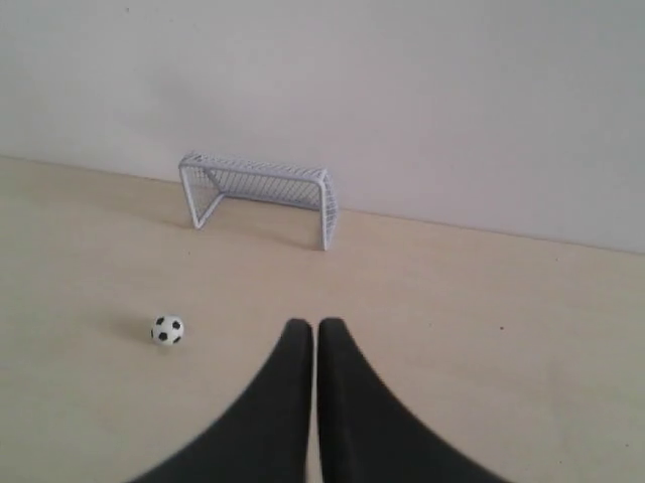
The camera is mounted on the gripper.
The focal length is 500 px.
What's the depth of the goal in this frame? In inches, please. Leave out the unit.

30.3

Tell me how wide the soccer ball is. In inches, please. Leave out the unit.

1.4

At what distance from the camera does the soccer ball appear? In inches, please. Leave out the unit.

22.0

